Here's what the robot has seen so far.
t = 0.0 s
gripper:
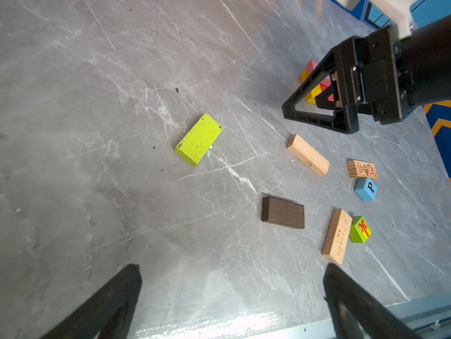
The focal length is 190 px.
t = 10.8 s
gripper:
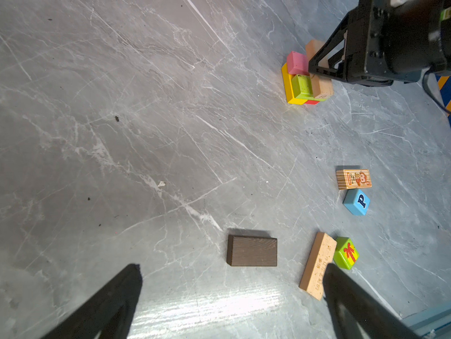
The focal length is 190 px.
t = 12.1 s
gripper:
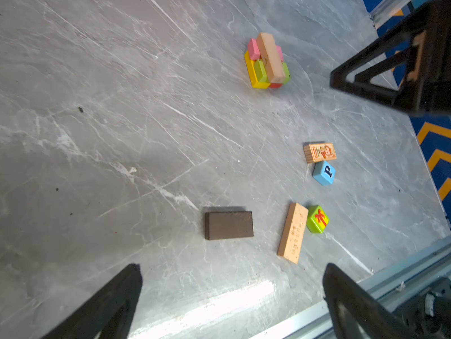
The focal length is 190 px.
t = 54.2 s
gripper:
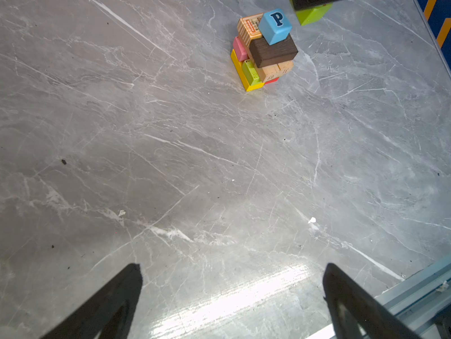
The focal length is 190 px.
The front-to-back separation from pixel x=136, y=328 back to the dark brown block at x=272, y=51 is 35 millimetres.
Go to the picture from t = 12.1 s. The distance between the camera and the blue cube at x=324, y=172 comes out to 310 millimetres.
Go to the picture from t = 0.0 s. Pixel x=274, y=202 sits 246 millimetres from the camera.
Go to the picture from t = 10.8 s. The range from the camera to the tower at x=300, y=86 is 277 millimetres.
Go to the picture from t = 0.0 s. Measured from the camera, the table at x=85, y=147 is 195 millimetres away.
